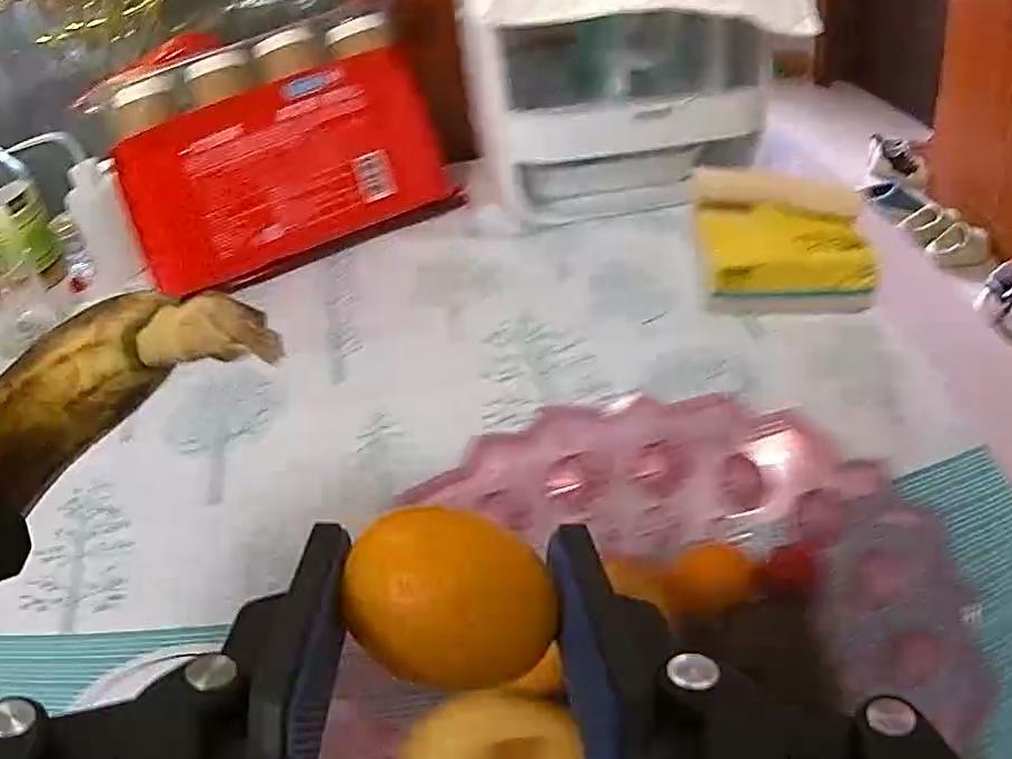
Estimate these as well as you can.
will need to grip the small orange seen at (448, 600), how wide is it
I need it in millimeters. 35 mm
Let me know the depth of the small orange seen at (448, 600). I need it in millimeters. 100 mm
